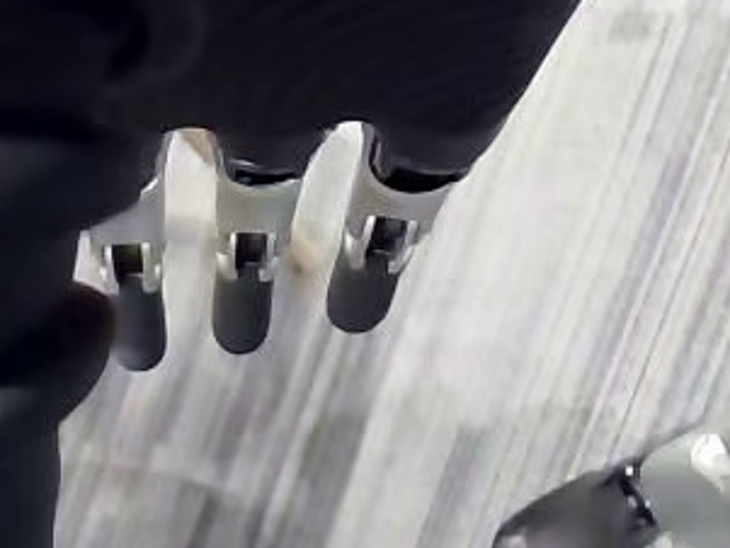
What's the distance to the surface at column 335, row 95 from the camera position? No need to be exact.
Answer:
9 cm
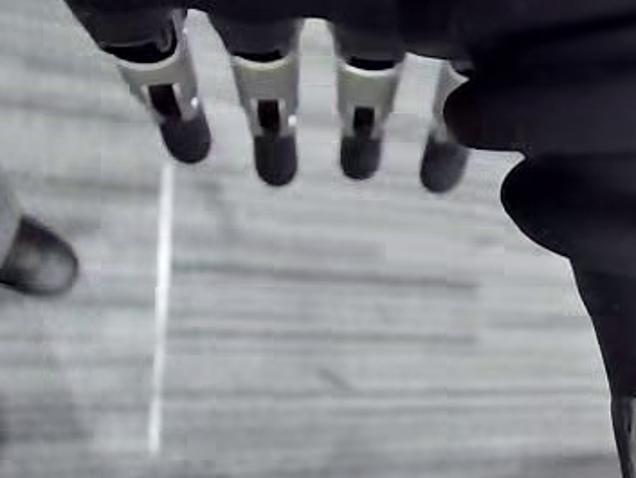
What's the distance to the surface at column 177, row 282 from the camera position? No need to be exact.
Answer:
60 cm
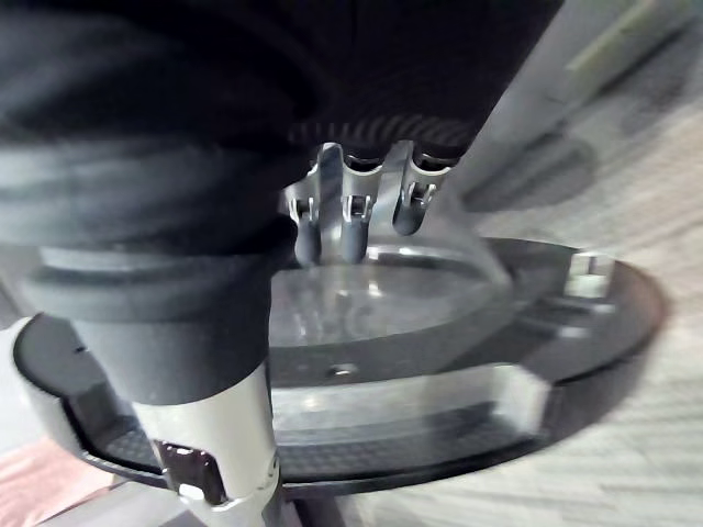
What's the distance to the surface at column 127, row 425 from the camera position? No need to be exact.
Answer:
18 cm
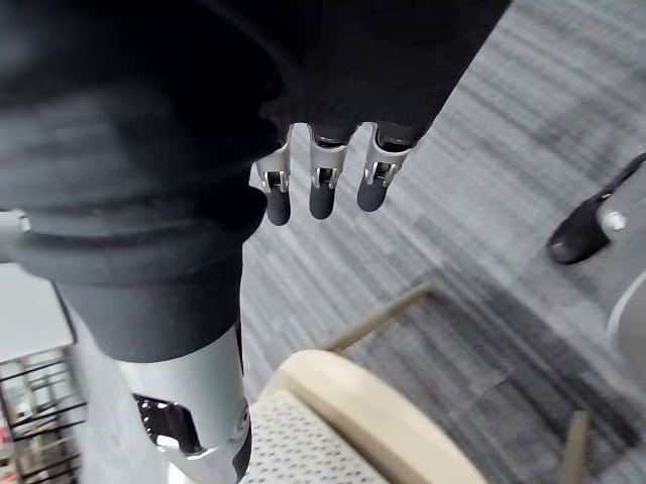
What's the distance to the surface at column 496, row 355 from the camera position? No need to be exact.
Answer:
60 cm
